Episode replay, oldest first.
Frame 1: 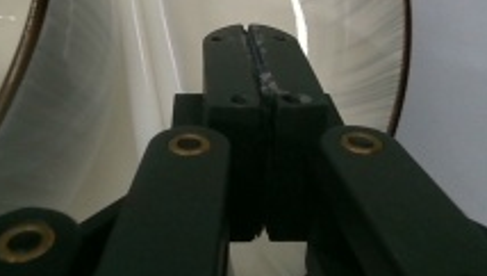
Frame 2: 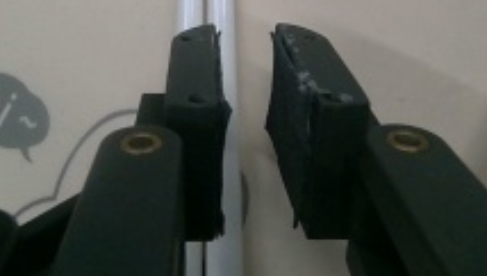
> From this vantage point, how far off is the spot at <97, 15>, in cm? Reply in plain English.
Relative to the camera, the spot at <97, 15> sits at a depth of 13.2 cm.
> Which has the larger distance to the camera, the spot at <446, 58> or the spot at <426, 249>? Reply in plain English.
Depth comparison of the spot at <446, 58> and the spot at <426, 249>: the farther is the spot at <446, 58>.
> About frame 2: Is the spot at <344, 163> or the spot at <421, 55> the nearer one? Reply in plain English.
From the camera's viewpoint, the closer of the spot at <344, 163> and the spot at <421, 55> is the spot at <344, 163>.
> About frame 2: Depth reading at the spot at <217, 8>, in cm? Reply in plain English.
The z-distance from the camera to the spot at <217, 8> is 12.1 cm.
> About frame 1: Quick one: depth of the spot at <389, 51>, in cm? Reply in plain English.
The photo places the spot at <389, 51> at a depth of 11.0 cm.
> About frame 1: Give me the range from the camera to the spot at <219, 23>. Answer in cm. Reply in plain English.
The range from the camera to the spot at <219, 23> is 14.3 cm.
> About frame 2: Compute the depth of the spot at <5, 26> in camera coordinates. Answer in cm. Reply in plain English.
The spot at <5, 26> lies at roughly 13.9 cm from the camera.
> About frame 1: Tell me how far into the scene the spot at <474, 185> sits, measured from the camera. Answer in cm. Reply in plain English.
The scene depth at the spot at <474, 185> is 12.6 cm.
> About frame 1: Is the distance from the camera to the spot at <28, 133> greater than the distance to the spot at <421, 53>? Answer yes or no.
no
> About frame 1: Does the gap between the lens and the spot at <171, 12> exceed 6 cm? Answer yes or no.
yes
